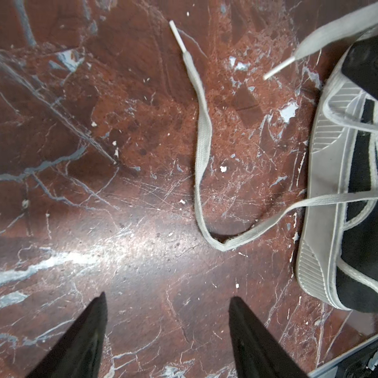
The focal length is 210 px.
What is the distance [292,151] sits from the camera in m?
0.210

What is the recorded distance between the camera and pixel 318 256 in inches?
8.85

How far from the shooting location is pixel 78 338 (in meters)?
0.066

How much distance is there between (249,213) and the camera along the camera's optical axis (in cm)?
20.2

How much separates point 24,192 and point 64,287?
0.212 ft

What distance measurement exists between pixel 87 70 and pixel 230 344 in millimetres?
269

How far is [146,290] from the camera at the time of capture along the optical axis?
167mm

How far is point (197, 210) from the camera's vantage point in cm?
16.6

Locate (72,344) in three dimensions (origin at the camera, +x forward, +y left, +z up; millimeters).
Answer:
(63, 37, -46)

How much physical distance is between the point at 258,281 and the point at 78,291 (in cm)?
17.6

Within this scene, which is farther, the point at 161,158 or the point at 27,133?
the point at 161,158

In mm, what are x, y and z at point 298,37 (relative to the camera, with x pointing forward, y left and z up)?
(181, -87, 114)

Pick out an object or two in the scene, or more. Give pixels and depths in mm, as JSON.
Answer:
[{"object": "marble floor", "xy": [95, 252], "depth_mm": 140}]

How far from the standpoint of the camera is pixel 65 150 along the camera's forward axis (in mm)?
117

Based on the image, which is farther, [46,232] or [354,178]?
[354,178]

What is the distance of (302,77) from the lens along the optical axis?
7.63 inches

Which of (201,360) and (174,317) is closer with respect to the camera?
(174,317)

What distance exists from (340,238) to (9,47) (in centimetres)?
27.2
